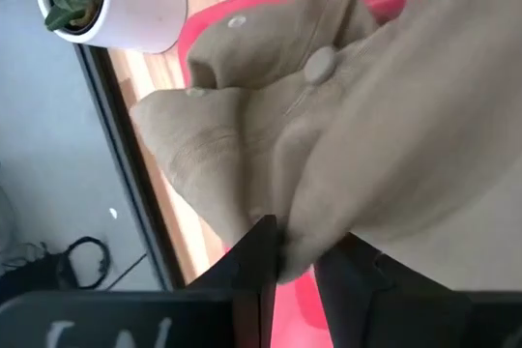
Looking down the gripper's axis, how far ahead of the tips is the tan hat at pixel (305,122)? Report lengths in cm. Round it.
Approx. 2 centimeters.
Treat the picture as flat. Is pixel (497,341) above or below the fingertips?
Below.
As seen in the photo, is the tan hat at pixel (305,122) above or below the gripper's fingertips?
Above.
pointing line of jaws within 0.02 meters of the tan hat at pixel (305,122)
No.
